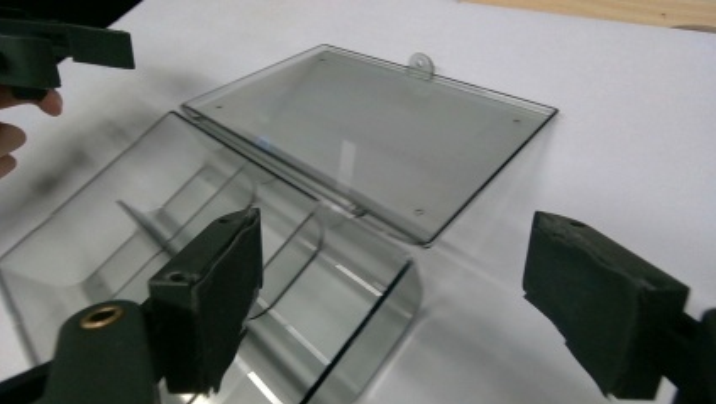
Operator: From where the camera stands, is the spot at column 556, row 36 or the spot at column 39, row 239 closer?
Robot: spot at column 39, row 239
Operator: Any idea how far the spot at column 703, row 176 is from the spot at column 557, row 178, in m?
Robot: 0.06
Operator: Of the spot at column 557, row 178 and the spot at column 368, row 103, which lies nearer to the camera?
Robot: spot at column 557, row 178
